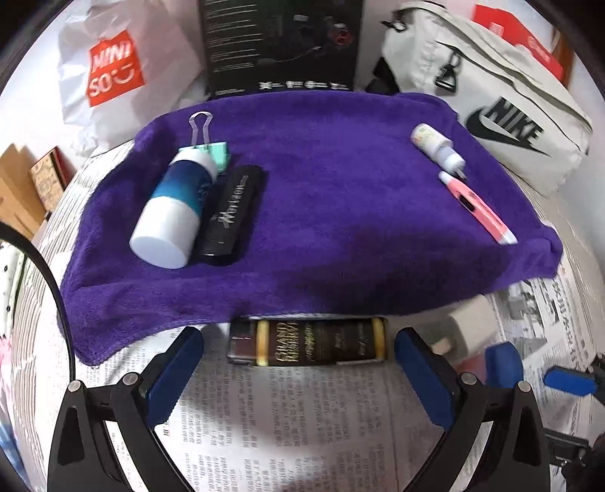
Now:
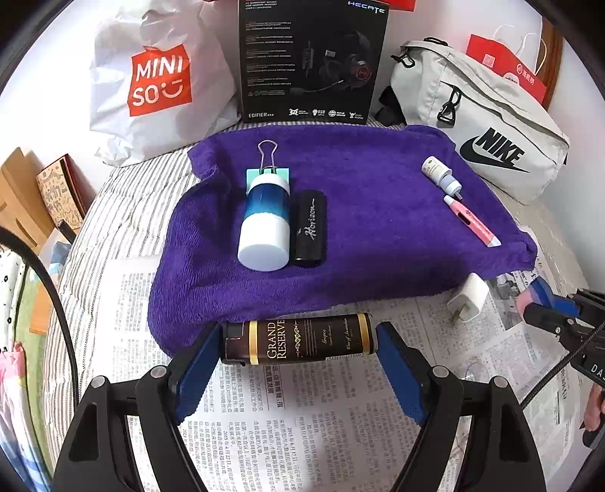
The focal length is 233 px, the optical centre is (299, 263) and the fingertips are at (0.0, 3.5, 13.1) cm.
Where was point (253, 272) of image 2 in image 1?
[158, 269]
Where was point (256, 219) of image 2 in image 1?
[151, 206]
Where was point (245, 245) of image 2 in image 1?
[134, 237]
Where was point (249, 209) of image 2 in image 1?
[153, 194]
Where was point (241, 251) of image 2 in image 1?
[133, 245]
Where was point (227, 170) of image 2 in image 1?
[164, 151]
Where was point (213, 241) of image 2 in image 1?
[122, 233]
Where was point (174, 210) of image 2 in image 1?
[89, 201]
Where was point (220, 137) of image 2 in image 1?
[168, 116]
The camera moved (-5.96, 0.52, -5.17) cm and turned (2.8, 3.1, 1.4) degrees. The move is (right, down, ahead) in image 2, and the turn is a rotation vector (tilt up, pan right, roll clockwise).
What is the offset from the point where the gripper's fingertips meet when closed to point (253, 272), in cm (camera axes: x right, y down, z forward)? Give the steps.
Same point in image 1: (158, 269)
Lens distortion: too large to triangulate
Estimated depth ≈ 16.7 cm
Right of the camera = (x - centre x) · depth / focal length = (253 - 299) · 16.7 / 233 = -3.3 cm
Down from the camera = (y - centre y) · depth / focal length = (272 - 263) · 16.7 / 233 = 0.6 cm
From the fingertips = (right, down, depth) - fingertips = (-3.3, 0.6, 16.7) - (0.0, 3.5, 13.1) = (-3.3, -2.9, 3.6) cm
Between the fingers? no
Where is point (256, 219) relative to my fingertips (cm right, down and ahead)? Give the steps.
Same point in image 1: (151, 206)
Lens distortion: too large to triangulate
Estimated depth ≈ 15.6 cm
Right of the camera = (x - centre x) · depth / focal length = (256 - 299) · 15.6 / 233 = -2.9 cm
Down from the camera = (y - centre y) · depth / focal length = (219 - 263) · 15.6 / 233 = -2.9 cm
From the fingertips = (right, down, depth) - fingertips = (-2.9, -2.9, 15.6) - (0.0, 3.5, 13.1) = (-2.9, -6.4, 2.5) cm
Between the fingers? no
